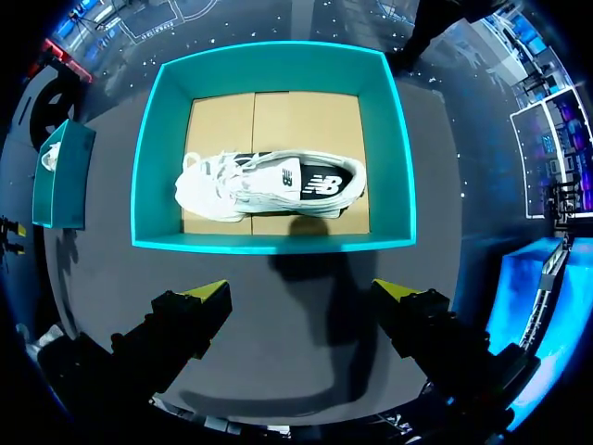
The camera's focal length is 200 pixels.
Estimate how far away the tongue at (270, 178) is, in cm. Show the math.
Real size ≈ 7.2 cm
Edge pixels: (244, 178), (300, 178)
Size in the image = 300 − 244 = 56 px
Distance = focal length × real size / size in the image = 200 × 7.2 / 56 = 25.7 cm
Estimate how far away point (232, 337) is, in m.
0.330
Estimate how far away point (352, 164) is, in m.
0.229
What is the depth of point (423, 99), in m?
0.372
